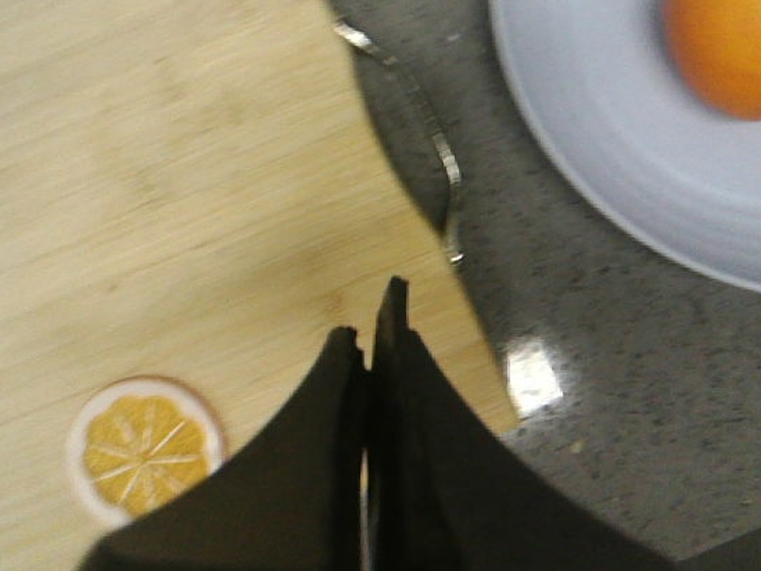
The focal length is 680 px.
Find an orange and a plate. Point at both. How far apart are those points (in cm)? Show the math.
Orange: at (144, 438), depth ≈ 25.1 cm
Plate: at (717, 191), depth ≈ 26.8 cm
Difference in the image plane ≈ 23.7 cm
Depth difference = 26.8 - 25.1 = 1.7 cm
Total distance = √(difference in the image plane² + depth difference²) = √(23.7² + 1.7²) = 23.8 cm
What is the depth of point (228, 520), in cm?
6.3
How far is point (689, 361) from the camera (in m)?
0.264
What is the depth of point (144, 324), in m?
0.260
